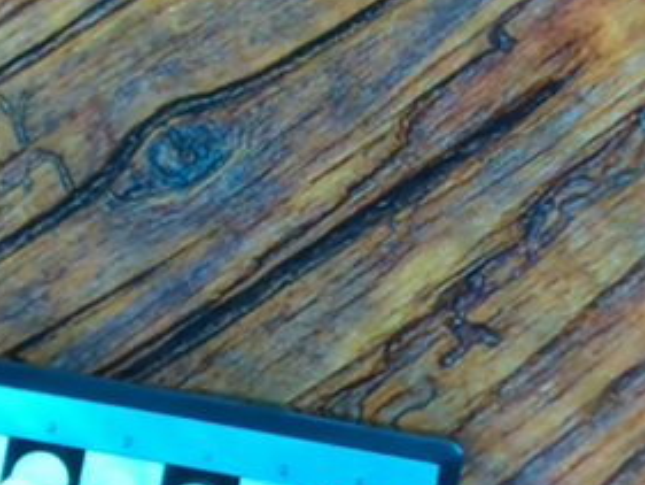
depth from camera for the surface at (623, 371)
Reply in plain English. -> Roughly 0.311 m.
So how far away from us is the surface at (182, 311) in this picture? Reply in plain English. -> About 0.317 m.
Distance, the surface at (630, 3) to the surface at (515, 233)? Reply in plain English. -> About 0.077 m.
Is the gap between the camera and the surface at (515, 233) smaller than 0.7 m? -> Yes
